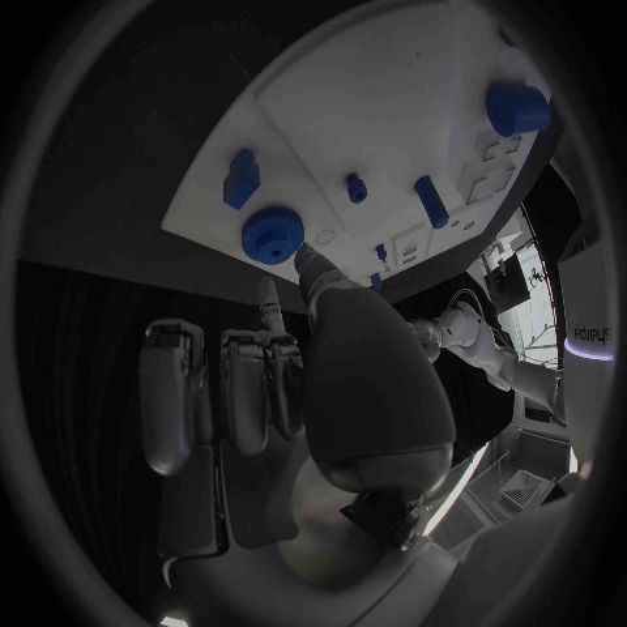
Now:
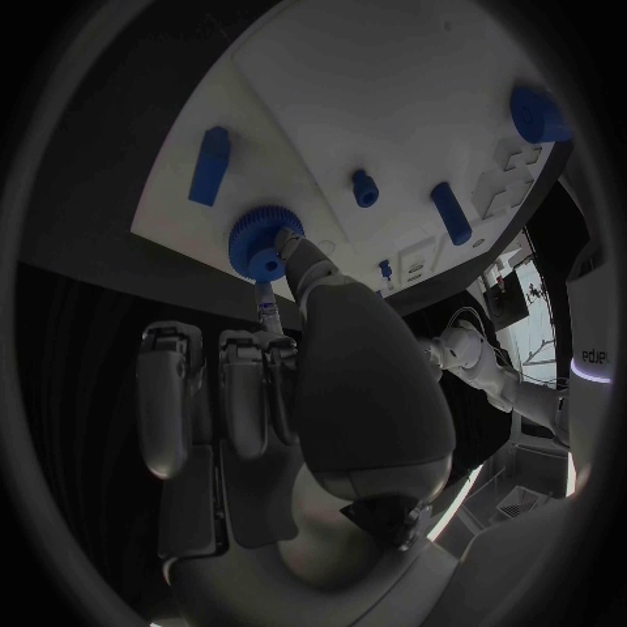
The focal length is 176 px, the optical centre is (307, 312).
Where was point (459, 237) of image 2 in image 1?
[436, 222]
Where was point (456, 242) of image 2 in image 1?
[435, 226]
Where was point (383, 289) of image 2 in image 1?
[380, 271]
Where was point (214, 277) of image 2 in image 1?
[229, 266]
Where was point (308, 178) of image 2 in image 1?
[311, 180]
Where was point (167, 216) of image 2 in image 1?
[193, 215]
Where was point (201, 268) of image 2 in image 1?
[219, 259]
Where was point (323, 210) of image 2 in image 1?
[323, 205]
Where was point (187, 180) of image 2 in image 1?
[212, 187]
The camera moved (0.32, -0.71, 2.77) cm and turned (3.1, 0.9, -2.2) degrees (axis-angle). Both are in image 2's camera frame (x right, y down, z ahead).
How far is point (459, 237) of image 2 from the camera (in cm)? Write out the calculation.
Match in image 1: (436, 222)
Lens distortion: too large to triangulate
Depth by eye ≈ 8.8 cm
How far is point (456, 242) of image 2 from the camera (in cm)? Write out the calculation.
Match in image 1: (435, 226)
Lens distortion: too large to triangulate
Depth by eye ≈ 9.2 cm
